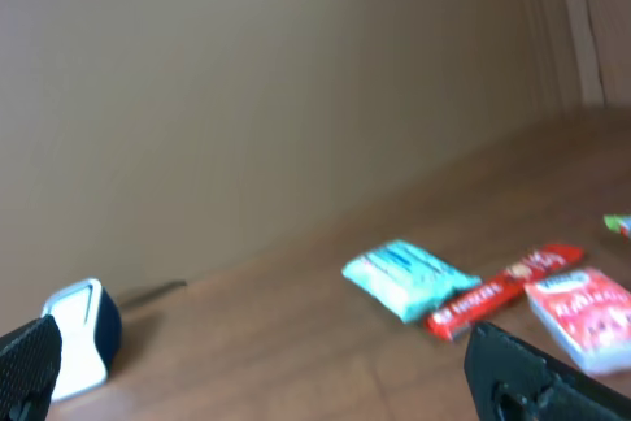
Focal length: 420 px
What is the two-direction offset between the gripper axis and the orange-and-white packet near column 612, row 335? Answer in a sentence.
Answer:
It's 220mm to the right and 125mm down in the gripper's frame.
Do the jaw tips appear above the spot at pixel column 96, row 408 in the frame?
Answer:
Yes.
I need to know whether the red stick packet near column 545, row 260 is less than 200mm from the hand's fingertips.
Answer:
No
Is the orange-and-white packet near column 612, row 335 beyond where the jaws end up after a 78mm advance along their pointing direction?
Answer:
Yes
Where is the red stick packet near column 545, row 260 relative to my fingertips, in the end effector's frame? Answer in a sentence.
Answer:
The hand-frame displacement from the fingertips to the red stick packet near column 545, row 260 is 250mm to the right, 144mm down and 242mm forward.
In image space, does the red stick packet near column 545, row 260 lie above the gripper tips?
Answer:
Yes.
